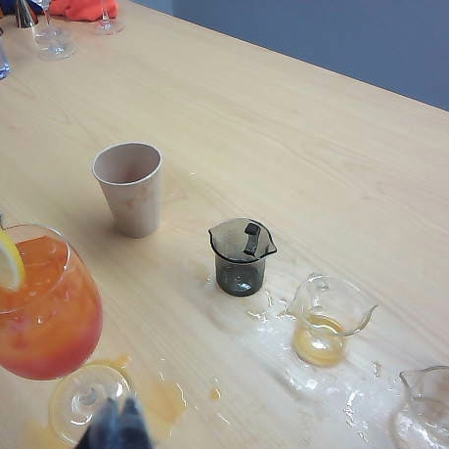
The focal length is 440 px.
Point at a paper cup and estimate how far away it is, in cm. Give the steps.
Pixel: (125, 168)
Edge pixels: (125, 235), (128, 142)
Size in pixels = sqrt((128 - 125)^2 + (235 - 142)^2) = 93 px
Actual size: about 10.8 cm
Distance from the camera = focal length * actual size / size in pixels = 440 * 10.8 / 93 = 51.1 cm
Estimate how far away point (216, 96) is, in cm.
72.3
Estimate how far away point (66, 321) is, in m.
0.256
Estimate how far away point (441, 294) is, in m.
0.437
